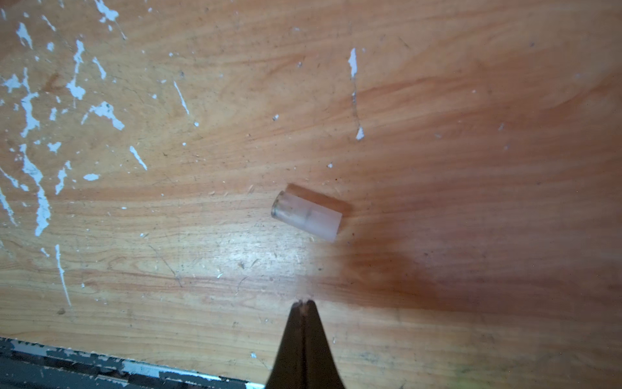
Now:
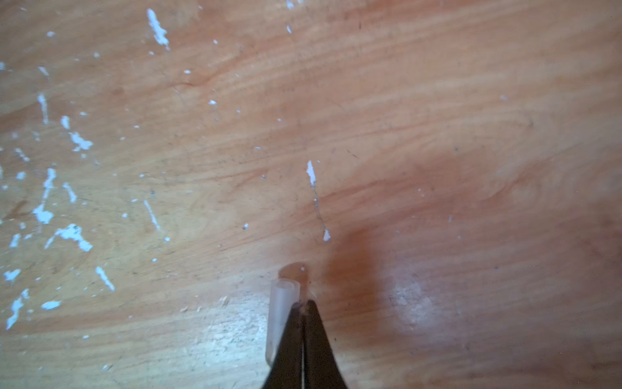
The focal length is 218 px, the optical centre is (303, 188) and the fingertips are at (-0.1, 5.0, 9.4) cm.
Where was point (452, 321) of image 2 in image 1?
[475, 230]
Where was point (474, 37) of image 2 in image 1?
out of view
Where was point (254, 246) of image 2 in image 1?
[283, 138]
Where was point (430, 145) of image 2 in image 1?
[501, 38]
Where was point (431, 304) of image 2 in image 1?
[456, 212]
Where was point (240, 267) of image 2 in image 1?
[268, 158]
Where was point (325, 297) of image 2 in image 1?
[349, 195]
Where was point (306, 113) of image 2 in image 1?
out of view
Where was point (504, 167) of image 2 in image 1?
[585, 70]
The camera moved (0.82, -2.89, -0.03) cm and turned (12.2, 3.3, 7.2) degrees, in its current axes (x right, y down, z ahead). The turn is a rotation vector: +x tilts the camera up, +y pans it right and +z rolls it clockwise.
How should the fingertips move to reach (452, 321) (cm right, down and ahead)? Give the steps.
In image 1: (475, 230)
Lens distortion: small, but non-square pixels can throw off triangulation
Depth by eye: about 10.6 cm
Right of the camera: about 7.3 cm
Down from the camera: about 6.1 cm
Offset = (right, down, depth) - fingertips = (7.3, 6.1, 10.6) - (-0.1, 5.0, 9.4) = (7.4, 1.1, 1.2) cm
Between the fingers? no
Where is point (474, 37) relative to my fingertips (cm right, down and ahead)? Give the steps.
In image 1: out of view, so can't triangulate
Depth by eye: about 11.2 cm
Right of the camera: about 8.8 cm
Down from the camera: about -7.3 cm
Offset = (right, down, depth) - fingertips = (8.8, -7.3, 11.2) - (-0.1, 5.0, 9.4) = (8.9, -12.3, 1.8) cm
Between the fingers? no
